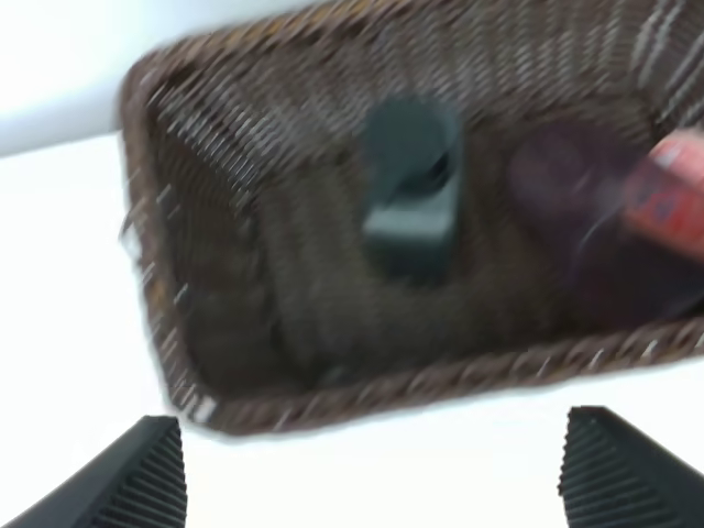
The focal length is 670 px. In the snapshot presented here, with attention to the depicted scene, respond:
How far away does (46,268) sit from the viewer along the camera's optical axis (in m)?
0.407

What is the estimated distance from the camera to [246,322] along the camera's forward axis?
36.2 centimetres

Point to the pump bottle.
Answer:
(413, 182)

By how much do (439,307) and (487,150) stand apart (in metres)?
0.098

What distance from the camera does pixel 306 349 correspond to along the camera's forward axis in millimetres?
370

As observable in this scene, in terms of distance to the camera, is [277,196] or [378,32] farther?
[277,196]

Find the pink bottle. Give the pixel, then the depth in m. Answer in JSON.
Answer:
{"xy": [666, 193], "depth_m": 0.304}

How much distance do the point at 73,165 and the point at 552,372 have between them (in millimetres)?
321

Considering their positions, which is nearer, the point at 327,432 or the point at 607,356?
the point at 607,356

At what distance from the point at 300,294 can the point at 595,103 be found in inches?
8.04

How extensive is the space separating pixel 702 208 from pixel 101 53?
1.148 ft

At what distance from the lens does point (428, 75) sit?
359 mm

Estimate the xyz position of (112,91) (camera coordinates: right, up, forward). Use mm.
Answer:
(-155, 109, 440)

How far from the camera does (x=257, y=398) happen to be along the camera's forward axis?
27.2cm

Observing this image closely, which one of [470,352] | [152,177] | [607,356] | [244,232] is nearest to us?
[607,356]

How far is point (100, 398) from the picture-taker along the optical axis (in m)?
0.381

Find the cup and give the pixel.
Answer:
(572,198)

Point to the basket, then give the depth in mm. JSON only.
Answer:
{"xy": [331, 402], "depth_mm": 259}

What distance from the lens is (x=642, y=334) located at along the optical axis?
0.844ft

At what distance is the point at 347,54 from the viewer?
338 millimetres

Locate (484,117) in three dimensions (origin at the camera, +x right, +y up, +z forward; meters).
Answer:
(0.079, 0.083, 0.394)
